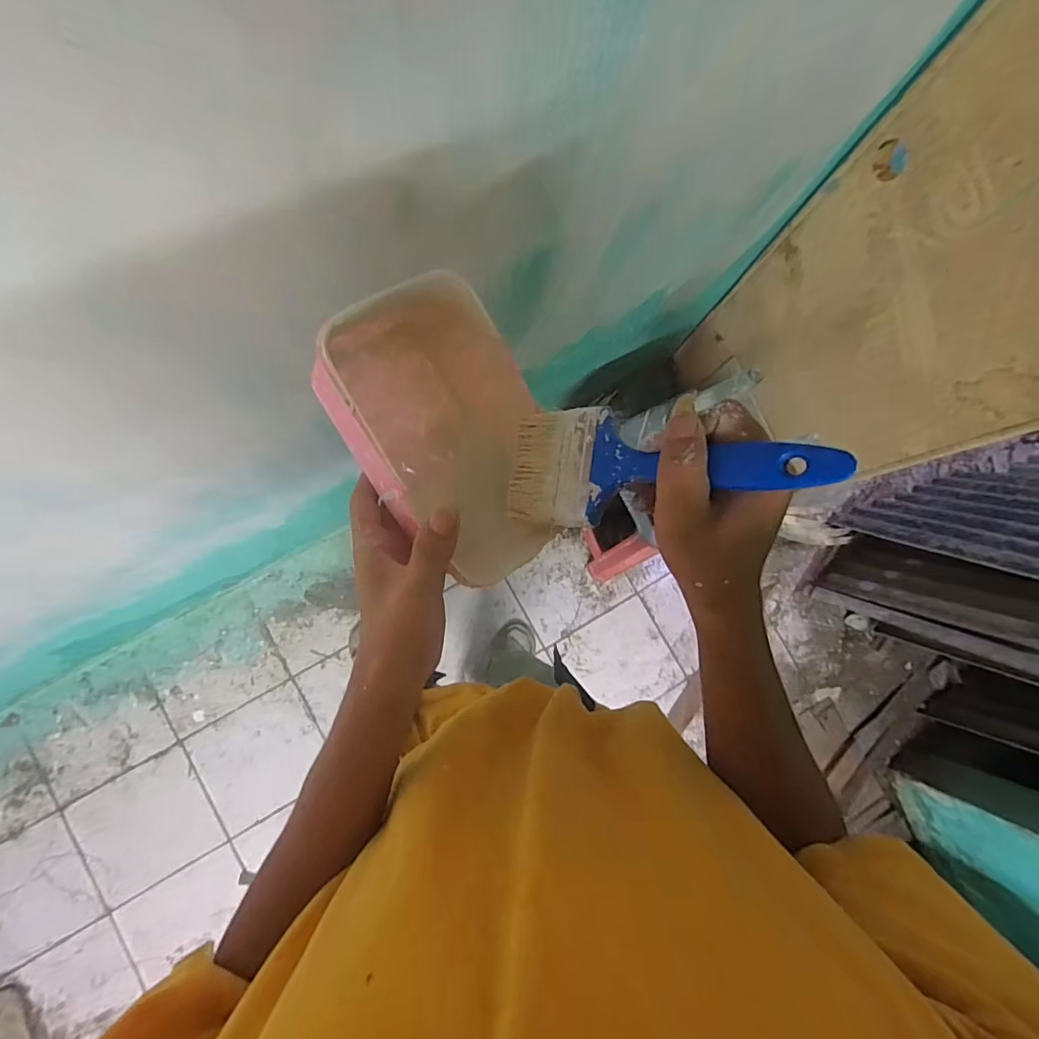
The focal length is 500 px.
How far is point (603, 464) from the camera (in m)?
0.278
